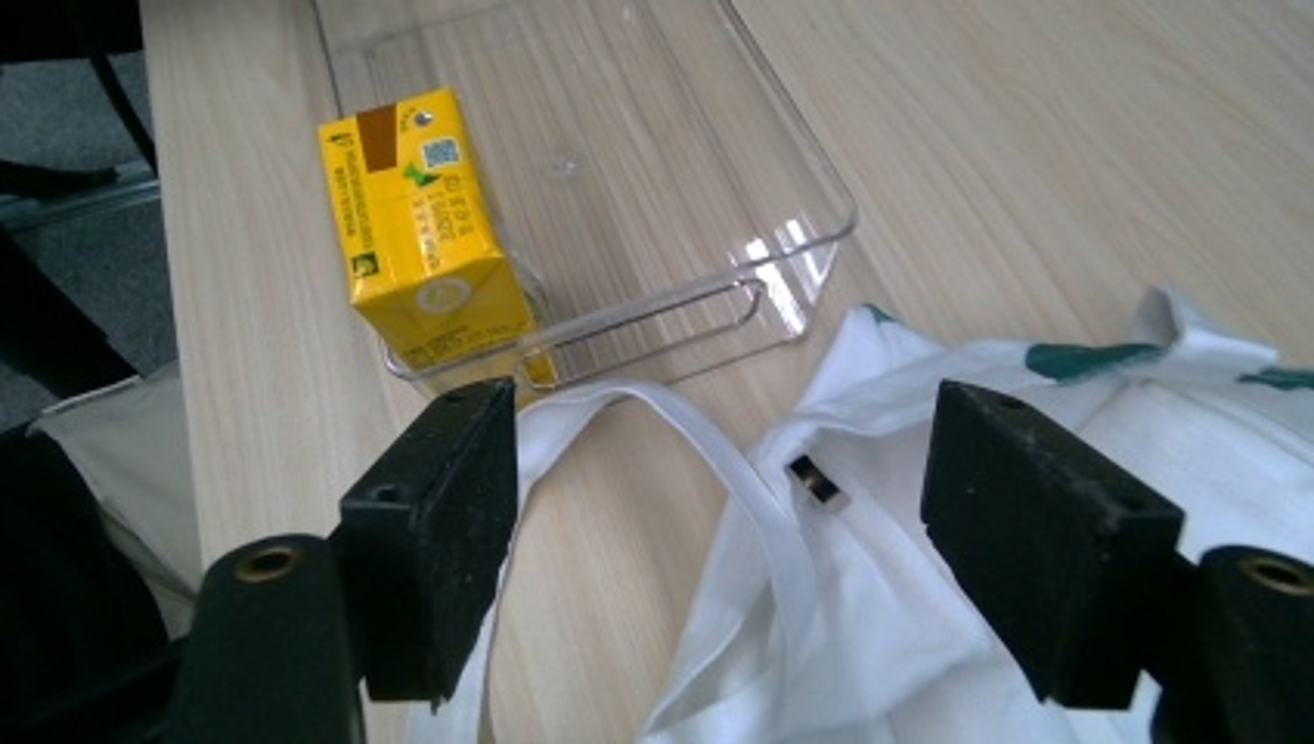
What's the length of the vector from the yellow carton at (432, 274) to the white cloth bag at (841, 649) in centimetres? A rough figure will do. -> 16
Would you say the yellow carton is wider than 5 cm? Yes or no? -> No.
Which sits further from the lens, the yellow carton or the white cloth bag? -> white cloth bag
Compute the real length of the yellow carton. [centimetres] A rough figure will do. -> 7
